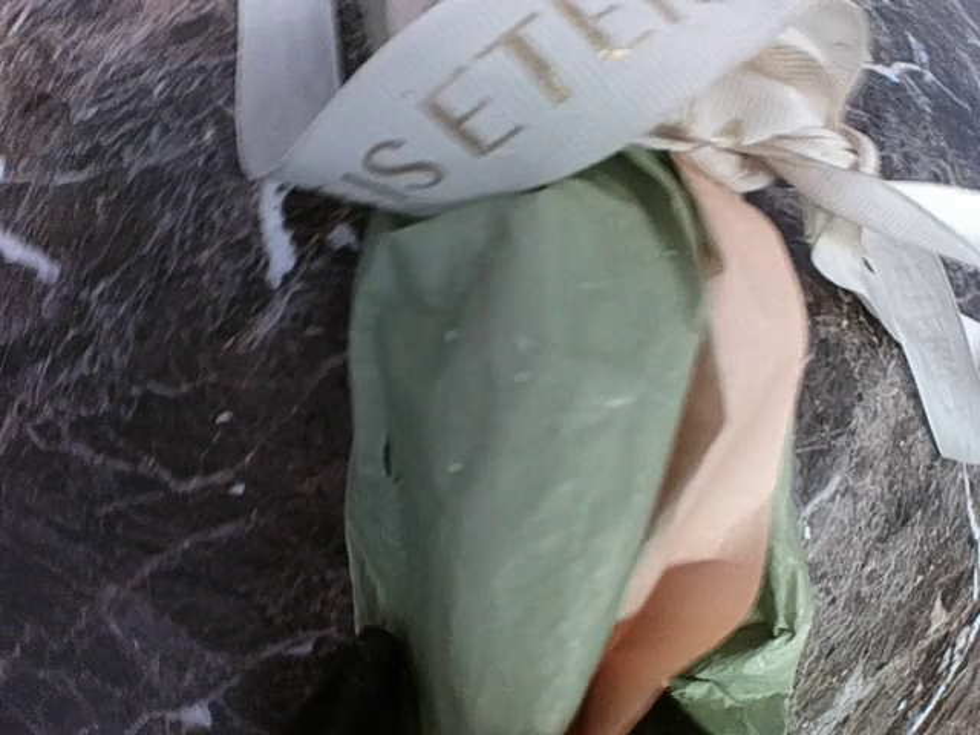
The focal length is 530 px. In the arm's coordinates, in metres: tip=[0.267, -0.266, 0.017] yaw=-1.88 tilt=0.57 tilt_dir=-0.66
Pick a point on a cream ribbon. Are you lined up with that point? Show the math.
Cream ribbon: pixel (740, 84)
Spot straight below the gripper: (489, 647)
Error right in the image ≈ 0.047 m
Error up in the image ≈ 0.107 m
Image right, in the arm's axes = (cos(yaw), sin(yaw)) = (cos(-1.88), sin(-1.88)) = (-0.304, -0.953)
Image up, in the arm's axes = (-sin(yaw), cos(yaw)) = (0.953, -0.304)
Move = error right × image right + error up × image up = 0.047 × (-0.304, -0.953) + 0.107 × (0.953, -0.304) = (0.088, -0.077) m
Target = tip + move = (0.267, -0.266) + (0.088, -0.077) = (0.355, -0.343) m
Length of the move = √(0.088² + (-0.077)²) = 0.117 m
Lined up (within 0.02 m)? 0.117 ≥ 0.02, so no
